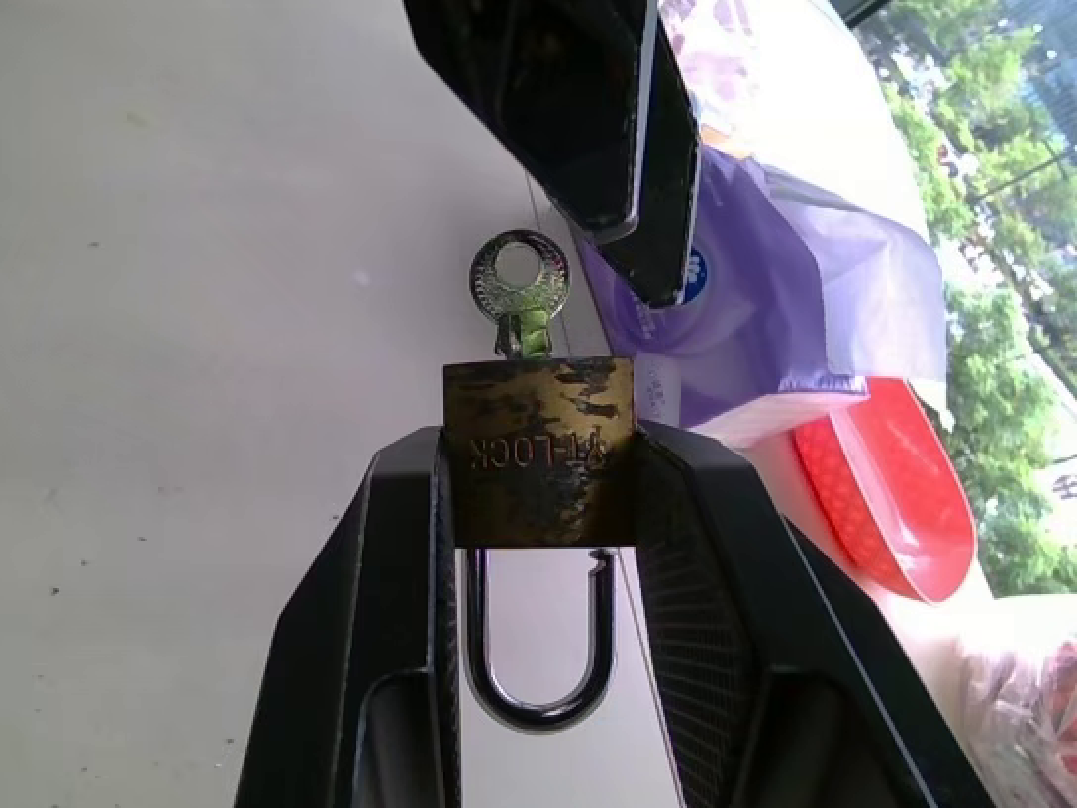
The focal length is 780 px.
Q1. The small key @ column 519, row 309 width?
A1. About 0.012 m

